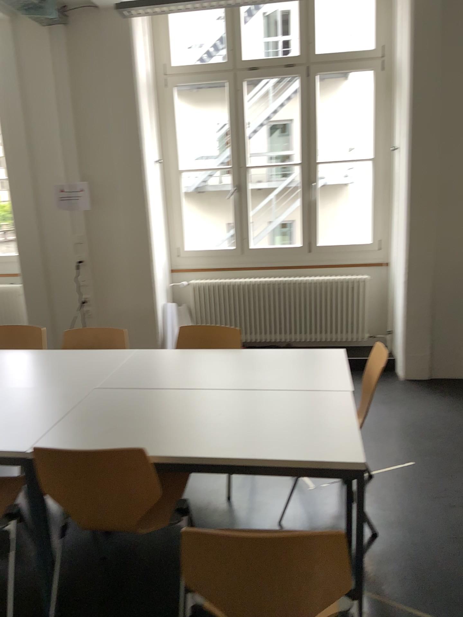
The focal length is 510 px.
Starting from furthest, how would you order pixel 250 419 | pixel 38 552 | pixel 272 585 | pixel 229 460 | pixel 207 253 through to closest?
pixel 207 253 > pixel 38 552 > pixel 250 419 > pixel 229 460 > pixel 272 585

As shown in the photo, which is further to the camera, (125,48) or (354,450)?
(125,48)

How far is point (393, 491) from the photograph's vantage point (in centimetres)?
272

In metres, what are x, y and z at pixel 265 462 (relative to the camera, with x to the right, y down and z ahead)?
(0.12, 0.54, 1.71)

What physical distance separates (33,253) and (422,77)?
3.43 m

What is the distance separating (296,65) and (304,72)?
0.29 feet

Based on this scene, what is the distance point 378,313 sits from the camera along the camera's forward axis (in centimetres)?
478

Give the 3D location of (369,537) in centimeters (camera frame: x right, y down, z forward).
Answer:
(62, 105, 229)

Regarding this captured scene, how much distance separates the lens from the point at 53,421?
2.07 meters

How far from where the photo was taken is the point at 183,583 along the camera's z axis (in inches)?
56.0

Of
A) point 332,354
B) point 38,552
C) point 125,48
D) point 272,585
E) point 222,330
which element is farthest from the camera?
point 125,48

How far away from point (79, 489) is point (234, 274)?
3.17m

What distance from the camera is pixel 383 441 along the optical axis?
3.23m

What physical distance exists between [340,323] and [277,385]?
247cm

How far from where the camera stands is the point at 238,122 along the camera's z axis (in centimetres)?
455

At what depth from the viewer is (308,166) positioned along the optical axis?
4570 mm

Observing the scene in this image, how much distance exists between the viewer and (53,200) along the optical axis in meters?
4.38

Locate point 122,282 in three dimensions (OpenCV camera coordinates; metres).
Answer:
(-0.93, -0.17, 4.45)

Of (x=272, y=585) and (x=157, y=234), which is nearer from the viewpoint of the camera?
(x=272, y=585)

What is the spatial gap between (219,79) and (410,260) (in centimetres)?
227

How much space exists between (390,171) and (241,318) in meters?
1.85

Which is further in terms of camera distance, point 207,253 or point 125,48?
point 207,253

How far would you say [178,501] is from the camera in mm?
1968
